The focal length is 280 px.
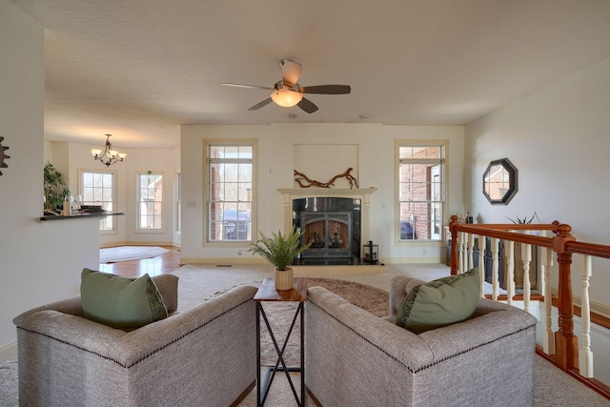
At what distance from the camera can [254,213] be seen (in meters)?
5.36

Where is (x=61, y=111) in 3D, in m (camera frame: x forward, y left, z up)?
(4.60, 4.06, 1.53)

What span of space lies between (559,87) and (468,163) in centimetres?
198

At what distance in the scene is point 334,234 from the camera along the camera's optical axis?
510cm

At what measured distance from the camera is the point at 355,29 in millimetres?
2383

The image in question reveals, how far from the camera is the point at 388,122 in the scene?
17.1ft

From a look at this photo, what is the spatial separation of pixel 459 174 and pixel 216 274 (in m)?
4.88

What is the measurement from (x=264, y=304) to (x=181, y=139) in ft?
12.3

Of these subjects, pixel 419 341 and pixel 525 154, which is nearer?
pixel 419 341

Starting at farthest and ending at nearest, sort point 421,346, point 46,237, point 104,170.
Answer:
point 104,170 → point 46,237 → point 421,346

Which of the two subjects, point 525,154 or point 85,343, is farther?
point 525,154

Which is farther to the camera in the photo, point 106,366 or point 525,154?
point 525,154

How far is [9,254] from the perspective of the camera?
2082mm

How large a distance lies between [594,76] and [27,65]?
550 centimetres

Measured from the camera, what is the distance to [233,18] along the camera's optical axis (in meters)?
2.25

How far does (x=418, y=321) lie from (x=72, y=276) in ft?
10.4

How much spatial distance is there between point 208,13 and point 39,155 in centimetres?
185

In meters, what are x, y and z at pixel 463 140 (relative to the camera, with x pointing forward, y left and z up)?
(5.41, -3.11, 1.23)

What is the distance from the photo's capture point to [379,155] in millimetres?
5250

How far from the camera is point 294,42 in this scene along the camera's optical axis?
101 inches

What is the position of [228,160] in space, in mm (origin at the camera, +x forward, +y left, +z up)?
(5441, 1513, 846)

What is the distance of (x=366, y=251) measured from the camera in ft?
16.9

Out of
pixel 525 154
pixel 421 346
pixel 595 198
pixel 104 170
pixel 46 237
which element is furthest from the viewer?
pixel 104 170
